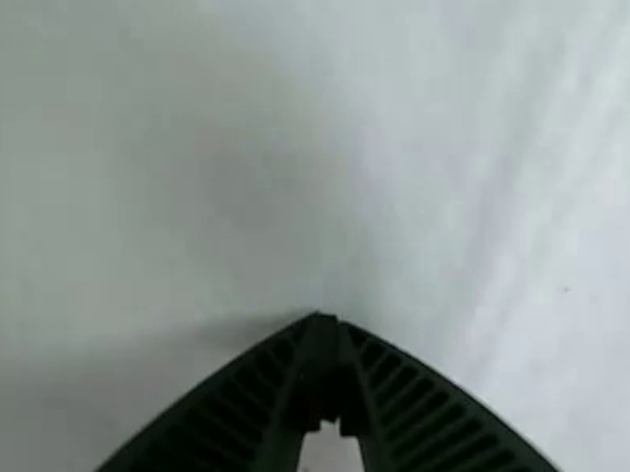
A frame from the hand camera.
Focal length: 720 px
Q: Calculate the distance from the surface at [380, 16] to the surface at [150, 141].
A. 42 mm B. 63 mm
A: A
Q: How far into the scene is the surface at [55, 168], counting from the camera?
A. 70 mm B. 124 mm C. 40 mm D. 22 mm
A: B
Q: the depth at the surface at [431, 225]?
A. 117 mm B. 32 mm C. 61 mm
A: A
